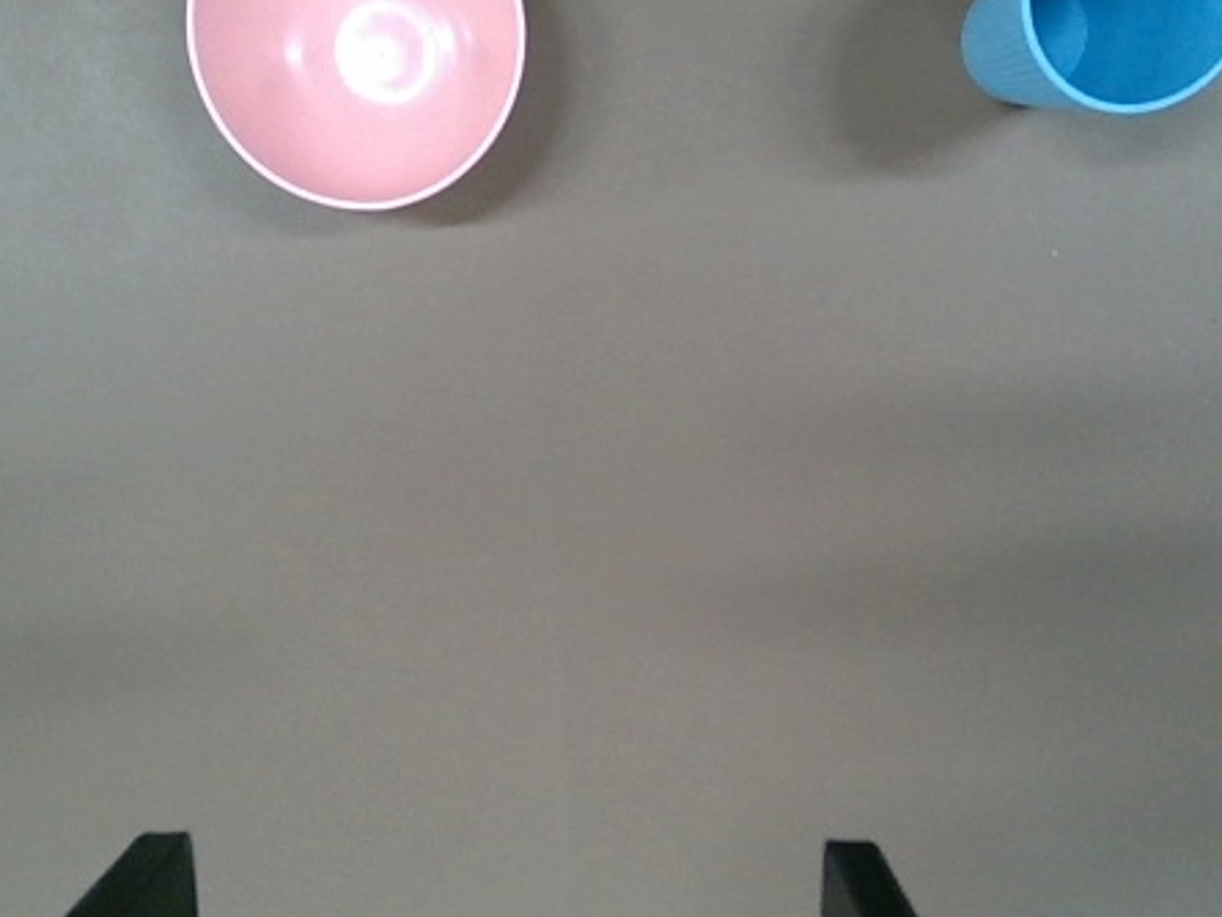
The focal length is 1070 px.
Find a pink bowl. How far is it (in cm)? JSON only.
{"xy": [352, 6], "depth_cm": 46.0}
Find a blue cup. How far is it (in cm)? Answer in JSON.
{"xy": [1121, 6], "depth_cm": 44.1}
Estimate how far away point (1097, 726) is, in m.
0.55
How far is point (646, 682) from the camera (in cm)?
54.3
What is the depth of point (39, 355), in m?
0.51
